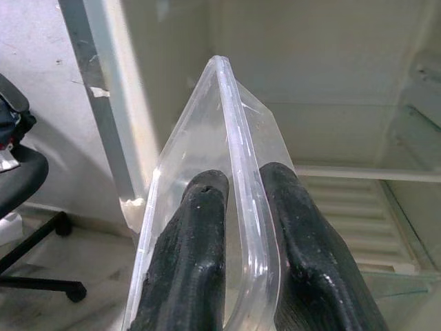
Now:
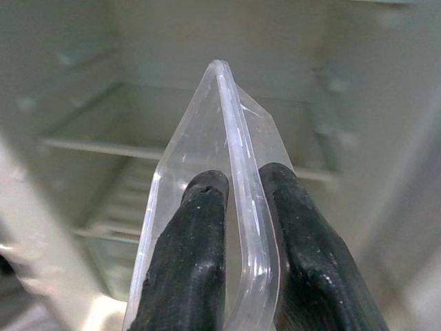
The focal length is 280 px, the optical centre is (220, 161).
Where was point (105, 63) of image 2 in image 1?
hidden
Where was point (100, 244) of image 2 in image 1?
hidden
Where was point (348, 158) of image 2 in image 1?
out of view
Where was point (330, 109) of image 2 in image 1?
out of view
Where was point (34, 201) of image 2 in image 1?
hidden
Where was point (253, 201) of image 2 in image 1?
moved
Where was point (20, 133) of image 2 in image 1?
hidden
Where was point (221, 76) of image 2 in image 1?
moved
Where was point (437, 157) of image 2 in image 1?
out of view
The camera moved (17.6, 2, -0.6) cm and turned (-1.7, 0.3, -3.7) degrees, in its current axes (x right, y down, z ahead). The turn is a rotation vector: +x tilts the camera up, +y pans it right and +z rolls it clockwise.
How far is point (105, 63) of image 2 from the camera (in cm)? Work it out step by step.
Same point in image 1: hidden, so can't triangulate
Depth: about 46.7 cm
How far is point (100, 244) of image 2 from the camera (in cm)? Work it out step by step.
Same point in image 1: hidden, so can't triangulate
Depth: about 47.1 cm
